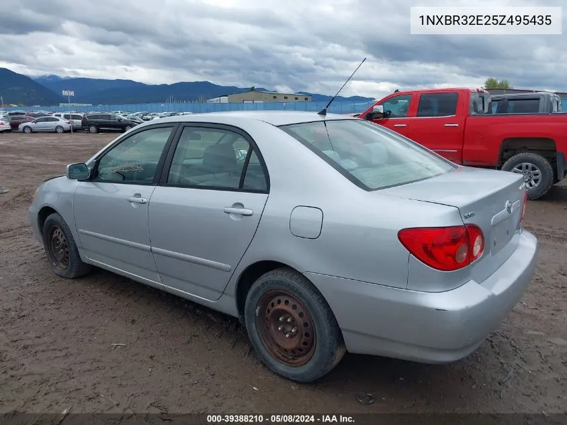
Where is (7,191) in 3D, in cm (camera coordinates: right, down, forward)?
(-563, -42, 956)

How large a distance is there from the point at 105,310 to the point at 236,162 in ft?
5.96

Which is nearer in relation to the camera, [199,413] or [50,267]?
[199,413]

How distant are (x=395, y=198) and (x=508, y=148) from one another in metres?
6.71

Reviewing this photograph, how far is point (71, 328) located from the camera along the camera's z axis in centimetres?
357

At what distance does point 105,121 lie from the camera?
32.8 metres

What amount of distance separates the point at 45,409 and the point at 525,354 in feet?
9.85

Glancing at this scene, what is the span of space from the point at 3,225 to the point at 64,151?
13583 mm

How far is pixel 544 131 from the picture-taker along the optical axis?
7634mm

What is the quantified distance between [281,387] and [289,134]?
1.55 meters

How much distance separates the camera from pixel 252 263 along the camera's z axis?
281cm

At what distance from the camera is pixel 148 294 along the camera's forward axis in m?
4.21

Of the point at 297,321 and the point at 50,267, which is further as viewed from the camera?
the point at 50,267

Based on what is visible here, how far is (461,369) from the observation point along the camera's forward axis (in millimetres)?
2988

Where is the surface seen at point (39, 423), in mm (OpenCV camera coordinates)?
(-1309, 1133, 2520)

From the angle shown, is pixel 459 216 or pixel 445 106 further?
pixel 445 106

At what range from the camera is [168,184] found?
340 cm

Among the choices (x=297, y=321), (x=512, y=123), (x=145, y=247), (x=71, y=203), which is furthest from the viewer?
(x=512, y=123)

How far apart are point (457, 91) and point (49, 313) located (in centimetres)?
770

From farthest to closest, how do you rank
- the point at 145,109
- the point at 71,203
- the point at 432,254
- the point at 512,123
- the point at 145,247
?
1. the point at 145,109
2. the point at 512,123
3. the point at 71,203
4. the point at 145,247
5. the point at 432,254

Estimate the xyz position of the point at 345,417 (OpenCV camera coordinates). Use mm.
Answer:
(339, 1118, 2558)

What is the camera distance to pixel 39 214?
4.72m

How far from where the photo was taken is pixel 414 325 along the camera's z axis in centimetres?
228
